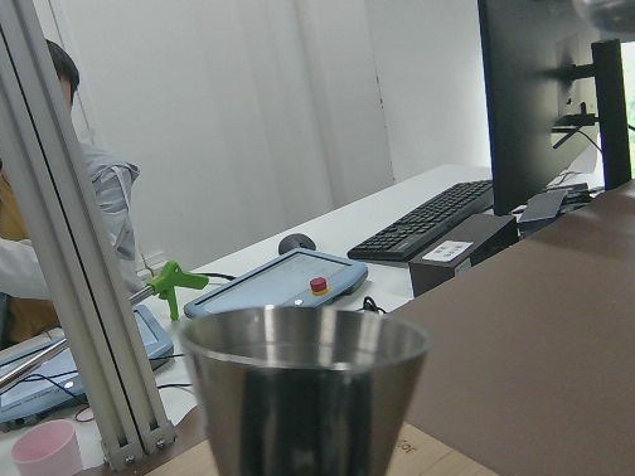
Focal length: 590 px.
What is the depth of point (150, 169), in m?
2.61
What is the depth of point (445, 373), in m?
0.59
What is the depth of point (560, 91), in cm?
97.1
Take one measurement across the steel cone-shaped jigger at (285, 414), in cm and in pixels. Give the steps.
Actual size ≈ 5.9 cm
Opposite edges: (204, 414), (403, 414)
Size in the image = 403 − 204 = 199 px
